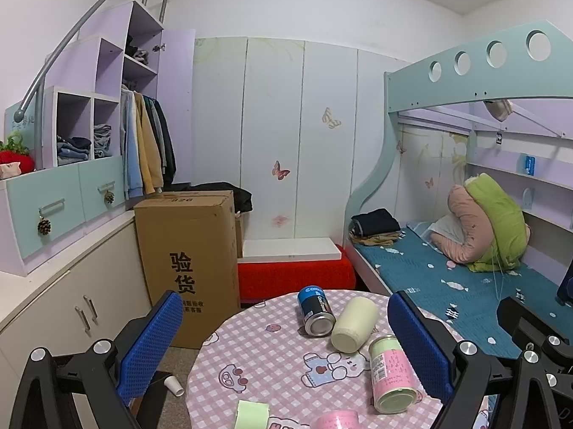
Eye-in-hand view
Q1. Which is the more distant of the cardboard box @ column 184, row 231 and the blue can @ column 319, row 318?
A1. cardboard box

Q2. the blue can @ column 319, row 318 how wide
[millimetres] Just the number.
A2. 58

